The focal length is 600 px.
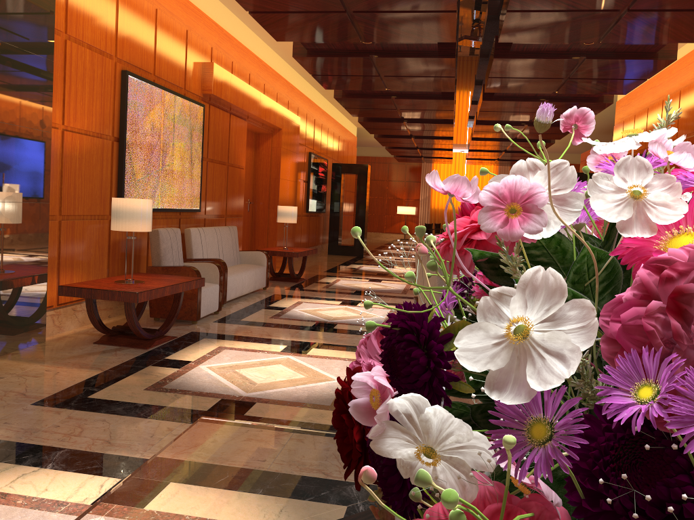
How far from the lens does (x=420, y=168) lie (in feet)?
89.7

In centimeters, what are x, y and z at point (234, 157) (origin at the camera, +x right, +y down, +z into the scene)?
(-177, -124, 950)

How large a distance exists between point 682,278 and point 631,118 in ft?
43.5

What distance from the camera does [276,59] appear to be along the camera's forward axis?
37.7ft

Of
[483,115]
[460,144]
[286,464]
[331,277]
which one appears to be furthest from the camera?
[460,144]

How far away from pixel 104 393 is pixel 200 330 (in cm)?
205

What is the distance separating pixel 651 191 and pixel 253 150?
37.2 feet

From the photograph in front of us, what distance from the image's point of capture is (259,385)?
4233 mm

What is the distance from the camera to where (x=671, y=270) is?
0.35m

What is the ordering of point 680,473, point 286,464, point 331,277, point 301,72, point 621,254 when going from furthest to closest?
point 301,72, point 331,277, point 286,464, point 621,254, point 680,473

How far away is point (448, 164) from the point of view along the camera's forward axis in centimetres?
2700

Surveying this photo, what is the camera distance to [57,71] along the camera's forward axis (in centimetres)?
520

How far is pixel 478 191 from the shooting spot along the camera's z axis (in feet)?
1.49

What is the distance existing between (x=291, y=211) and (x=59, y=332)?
16.3 ft

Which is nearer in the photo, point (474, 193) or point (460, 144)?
point (474, 193)

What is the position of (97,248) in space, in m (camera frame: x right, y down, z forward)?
(-2.46, 0.13, 5.94)

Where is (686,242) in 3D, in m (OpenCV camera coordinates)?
(0.24, 0.00, 0.42)

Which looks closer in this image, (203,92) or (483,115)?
(203,92)

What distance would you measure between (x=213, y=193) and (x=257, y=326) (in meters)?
3.06

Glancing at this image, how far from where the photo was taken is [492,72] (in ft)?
27.4

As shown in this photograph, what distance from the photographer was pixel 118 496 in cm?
107

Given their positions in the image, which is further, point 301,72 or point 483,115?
point 301,72

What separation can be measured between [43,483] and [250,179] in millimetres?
9043
